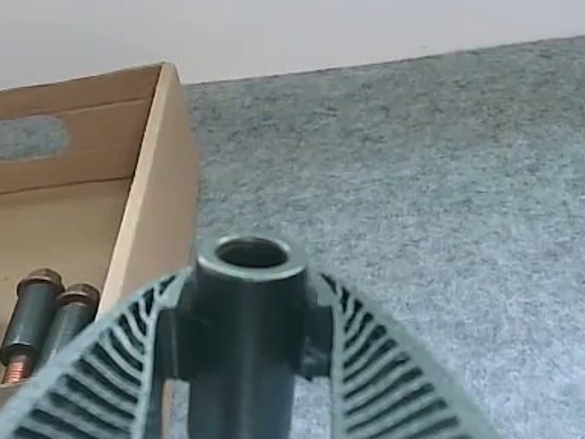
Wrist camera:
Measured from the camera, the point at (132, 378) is 10.3 cm away.
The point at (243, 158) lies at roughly 40.9 cm from the camera.
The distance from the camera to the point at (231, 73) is 47.2 cm.
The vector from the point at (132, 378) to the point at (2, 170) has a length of 32.9 cm.
